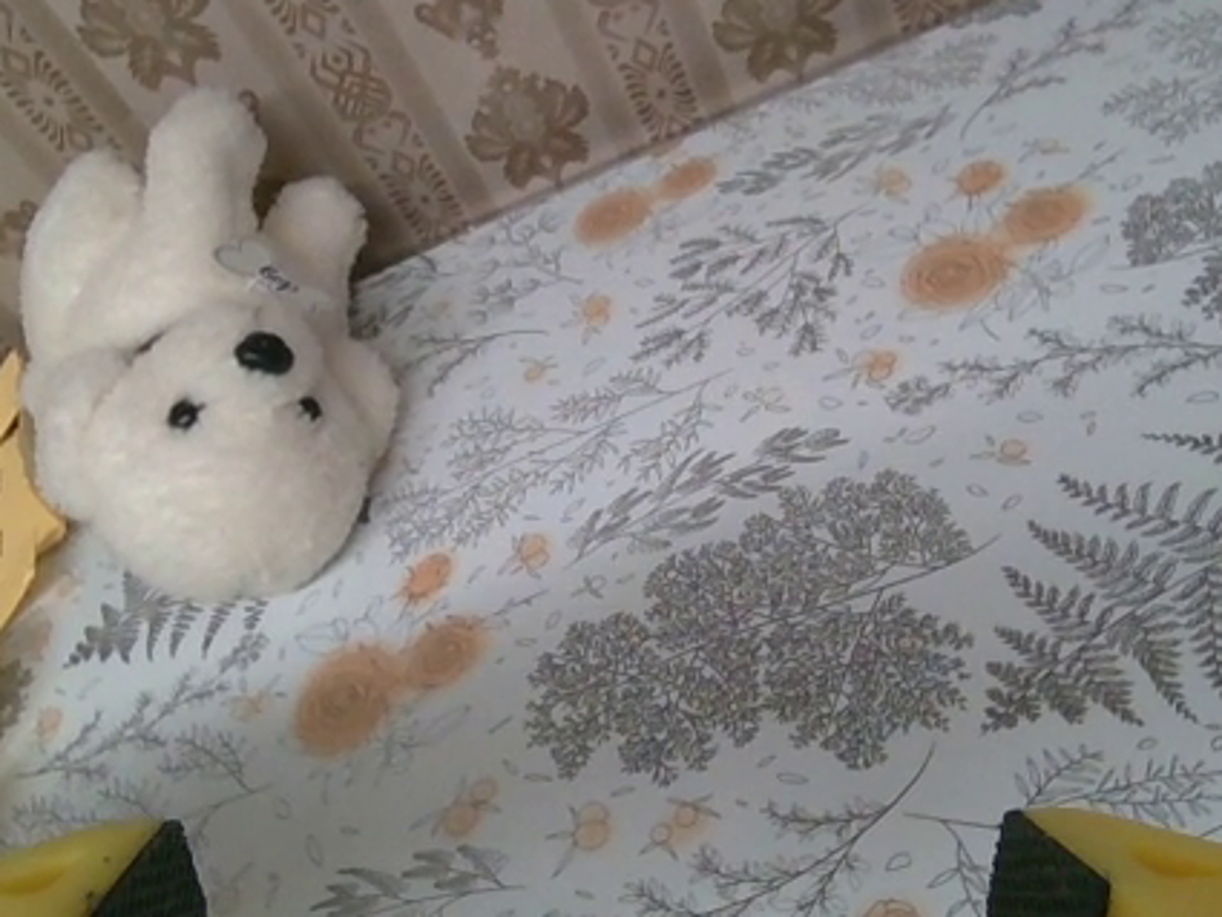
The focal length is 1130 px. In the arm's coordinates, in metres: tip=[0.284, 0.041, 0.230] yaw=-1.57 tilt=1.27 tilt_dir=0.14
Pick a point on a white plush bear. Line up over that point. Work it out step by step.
White plush bear: at (214, 424)
Spot straight below the gripper: below the image
Error right in the image ~ -0.206 m
Error up in the image ~ 0.263 m
Image right, in the arm's axes = (cos(yaw), sin(yaw)) = (cos(-1.57), sin(-1.57)) = (0.001, -1.000)
Image up, in the arm's axes = (-sin(yaw), cos(yaw)) = (1.000, 0.001)
Move = error right * image right + error up * image up = -0.206 * (0.001, -1.000) + 0.263 * (1.000, 0.001) = (0.263, 0.206) m
Goal = tip + move = (0.284, 0.041) + (0.263, 0.206) = (0.547, 0.247) m
Distance to move = sqrt(0.263**2 + 0.206**2) = 0.334 m
Lined up to begin with (within 0.02 m)? 0.334 >= 0.02, so no
